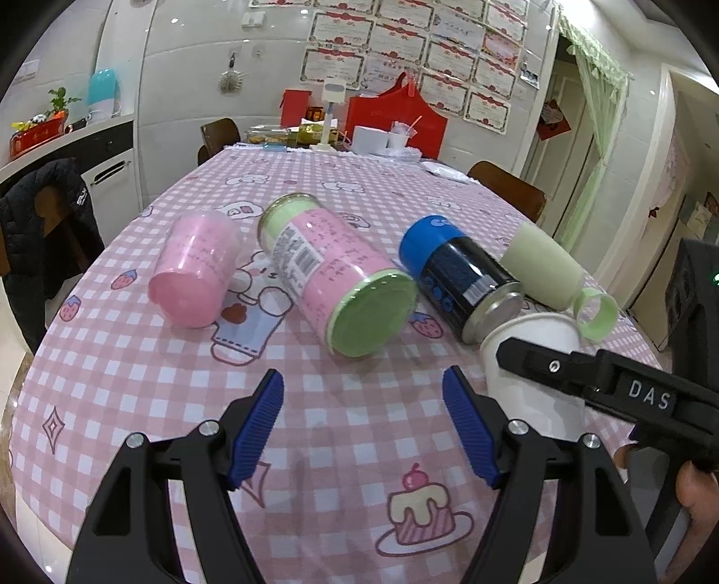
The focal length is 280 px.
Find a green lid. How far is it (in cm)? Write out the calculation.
Position in the image: (375, 311)
Endpoints: (329, 348), (412, 280)
Apparent size = sqrt((412 - 329)^2 + (348 - 280)^2) = 107 px
Actual size: about 6.4 cm
Distance from the camera = focal length * actual size / apparent size = 280 * 6.4 / 107 = 16.7 cm
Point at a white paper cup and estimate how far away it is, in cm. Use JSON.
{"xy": [555, 414], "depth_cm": 10.2}
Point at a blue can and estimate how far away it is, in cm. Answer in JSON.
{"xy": [472, 293], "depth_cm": 18.7}
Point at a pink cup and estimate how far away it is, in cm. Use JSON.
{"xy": [191, 278], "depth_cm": 14.5}
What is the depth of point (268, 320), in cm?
19.7
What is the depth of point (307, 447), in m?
0.13
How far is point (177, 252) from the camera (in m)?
0.15
